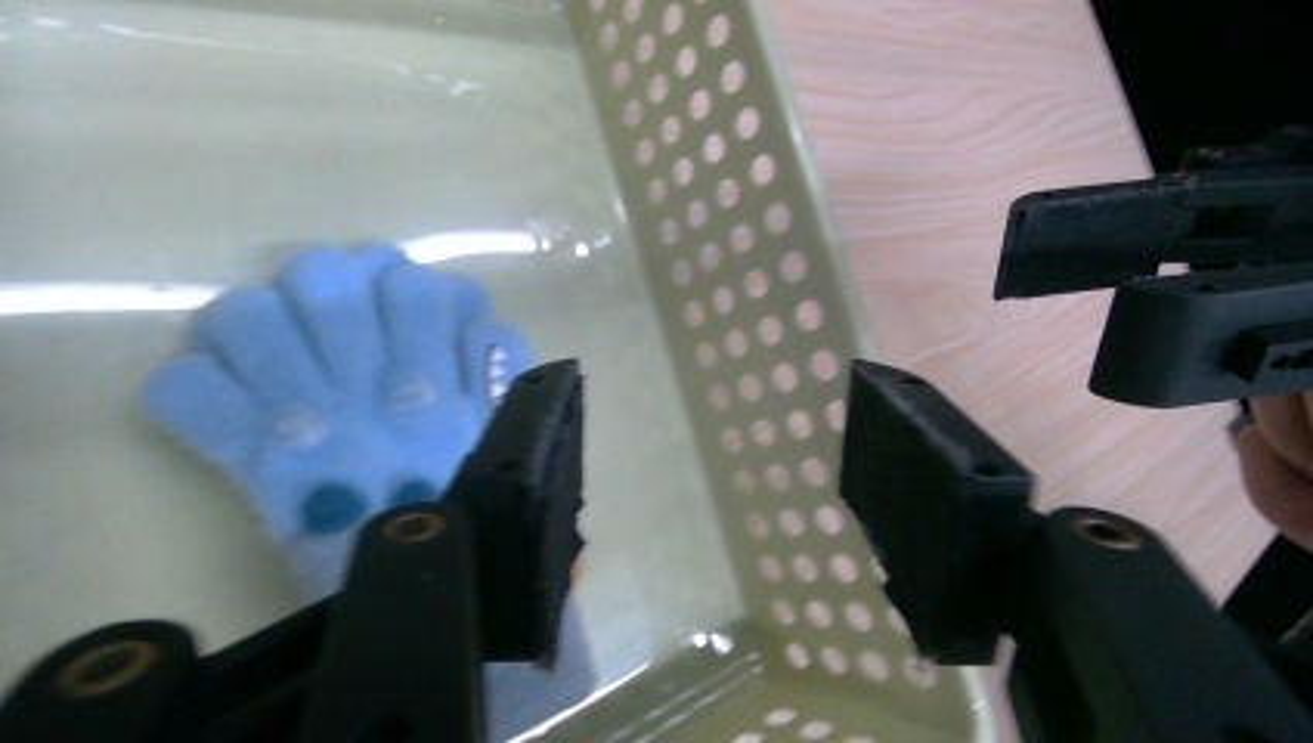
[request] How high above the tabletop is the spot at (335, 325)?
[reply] about 19 millimetres
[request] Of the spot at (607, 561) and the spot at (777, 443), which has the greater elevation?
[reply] the spot at (777, 443)
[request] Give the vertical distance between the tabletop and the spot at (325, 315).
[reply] about 19 millimetres
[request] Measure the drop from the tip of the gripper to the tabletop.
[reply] about 114 millimetres
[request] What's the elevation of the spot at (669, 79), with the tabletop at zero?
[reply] about 45 millimetres
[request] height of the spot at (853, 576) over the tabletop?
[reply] about 56 millimetres
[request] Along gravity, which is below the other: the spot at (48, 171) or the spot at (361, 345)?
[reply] the spot at (48, 171)
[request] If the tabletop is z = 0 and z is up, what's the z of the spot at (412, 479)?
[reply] about 30 millimetres
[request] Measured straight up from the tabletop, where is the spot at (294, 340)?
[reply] about 19 millimetres
